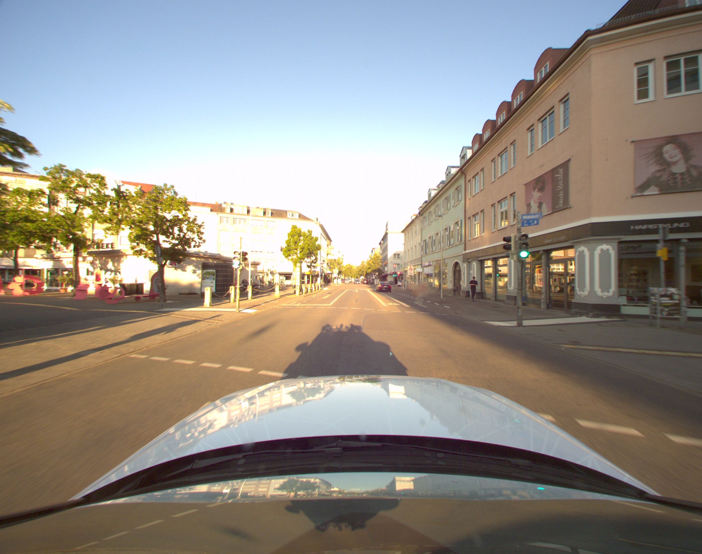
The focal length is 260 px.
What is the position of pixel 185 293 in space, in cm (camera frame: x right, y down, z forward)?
(-1548, 160, 2381)

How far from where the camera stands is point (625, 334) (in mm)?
7261

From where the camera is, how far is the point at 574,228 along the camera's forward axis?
11.3 metres

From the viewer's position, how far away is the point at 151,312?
11.8 meters

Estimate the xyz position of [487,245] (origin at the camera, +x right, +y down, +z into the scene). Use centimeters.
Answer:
(941, -212, 1872)

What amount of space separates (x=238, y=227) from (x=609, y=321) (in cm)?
6545

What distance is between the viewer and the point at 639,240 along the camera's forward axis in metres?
10.2

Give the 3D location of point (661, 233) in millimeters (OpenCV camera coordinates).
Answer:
(11354, -1540, 9757)

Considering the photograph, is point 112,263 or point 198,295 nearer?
point 198,295

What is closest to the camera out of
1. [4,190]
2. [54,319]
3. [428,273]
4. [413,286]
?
[4,190]

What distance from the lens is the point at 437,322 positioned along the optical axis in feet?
31.0

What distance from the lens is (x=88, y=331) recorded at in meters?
7.68

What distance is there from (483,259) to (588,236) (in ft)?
29.8

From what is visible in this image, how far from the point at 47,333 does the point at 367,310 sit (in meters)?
10.5

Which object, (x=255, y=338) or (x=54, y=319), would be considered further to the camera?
(x=54, y=319)

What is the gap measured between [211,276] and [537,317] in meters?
20.8

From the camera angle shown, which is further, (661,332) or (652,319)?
(652,319)

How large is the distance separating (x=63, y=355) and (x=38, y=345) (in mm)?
1245

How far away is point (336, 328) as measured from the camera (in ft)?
26.0

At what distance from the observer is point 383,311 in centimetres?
1211

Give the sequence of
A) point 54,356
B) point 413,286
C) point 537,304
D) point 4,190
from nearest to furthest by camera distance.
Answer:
point 54,356
point 4,190
point 537,304
point 413,286

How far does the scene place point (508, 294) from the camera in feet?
52.8

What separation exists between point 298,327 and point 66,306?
1616 cm
